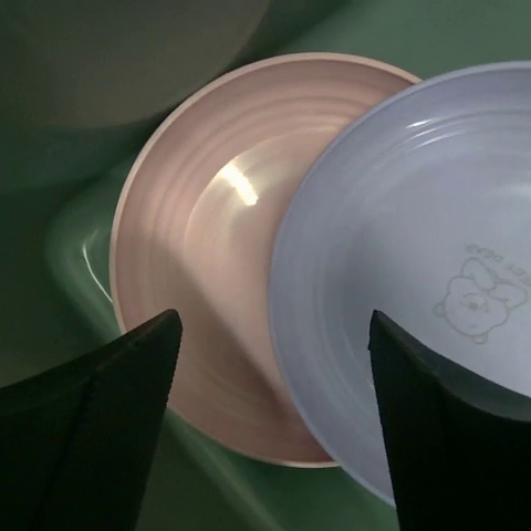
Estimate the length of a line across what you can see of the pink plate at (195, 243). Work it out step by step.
Physical span ≈ 17.4 cm
Opposite edges: (203, 433), (286, 55)
Apparent span = sqrt((286 - 203)^2 + (433 - 55)^2) = 387 px
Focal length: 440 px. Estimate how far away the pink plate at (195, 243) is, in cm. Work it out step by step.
Distance from the camera = focal length * physical span / apparent span = 440 * 17.4 / 387 = 19.8 cm
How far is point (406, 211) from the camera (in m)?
0.204
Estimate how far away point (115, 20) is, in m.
0.114
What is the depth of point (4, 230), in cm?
17.7
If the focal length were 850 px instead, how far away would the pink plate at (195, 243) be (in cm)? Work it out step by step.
Distance from the camera = focal length * physical span / apparent span = 850 * 17.4 / 387 = 38.2 cm
